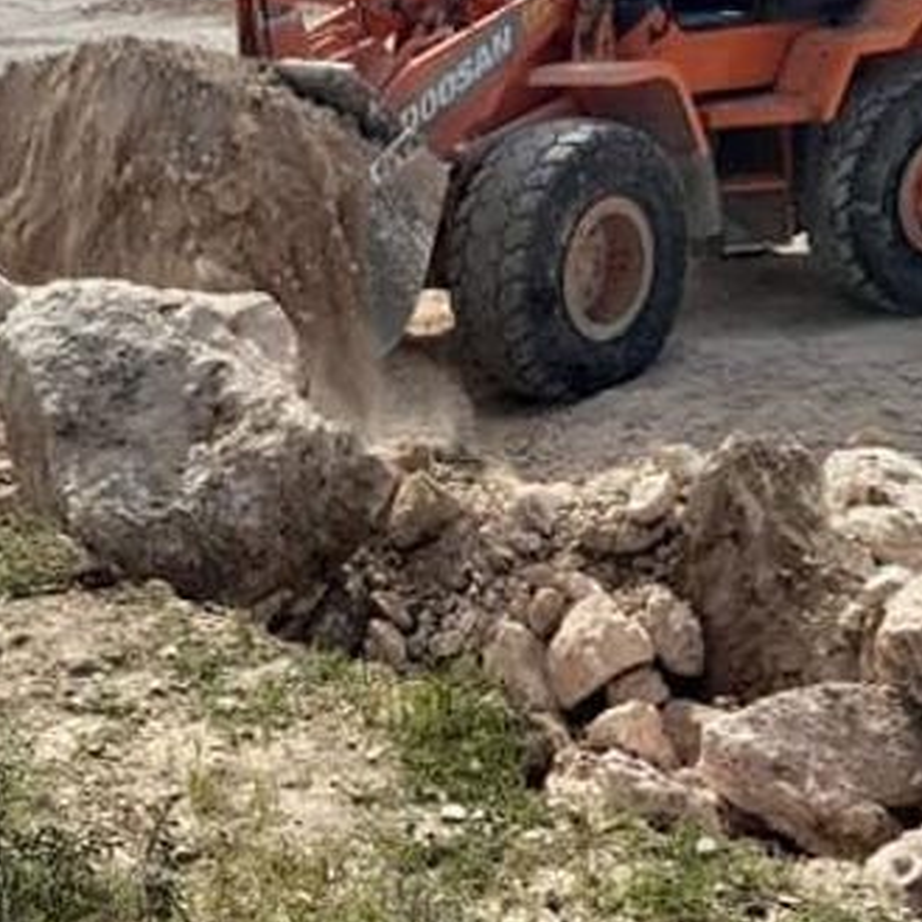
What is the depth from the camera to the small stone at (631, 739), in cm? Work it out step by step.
Edge pixels: (584, 728), (677, 756)
True span parallel to the image plane ~ 25.6 cm
Apparent span = sqrt((677 - 584)**2 + (756 - 728)**2) = 97 px
Focal length ~ 1990 px
Distance = focal length * true span / apparent span = 1990 * 25.6 / 97 = 525.2 cm
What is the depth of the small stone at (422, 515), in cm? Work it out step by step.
Edge pixels: (442, 484), (390, 545)
True span parallel to the image plane ~ 24.9 cm
Apparent span = sqrt((442 - 390)**2 + (545 - 484)**2) = 80 px
Distance = focal length * true span / apparent span = 1990 * 24.9 / 80 = 619.4 cm
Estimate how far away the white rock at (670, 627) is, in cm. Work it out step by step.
Edge pixels: (648, 584), (696, 680)
True span parallel to the image plane ~ 30.6 cm
Apparent span = sqrt((696 - 648)**2 + (680 - 584)**2) = 107 px
Distance = focal length * true span / apparent span = 1990 * 30.6 / 107 = 569.1 cm
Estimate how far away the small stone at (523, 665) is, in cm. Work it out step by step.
Edge pixels: (503, 617), (524, 709)
True span parallel to the image plane ~ 26.6 cm
Apparent span = sqrt((524 - 503)**2 + (709 - 617)**2) = 94 px
Distance = focal length * true span / apparent span = 1990 * 26.6 / 94 = 563.1 cm
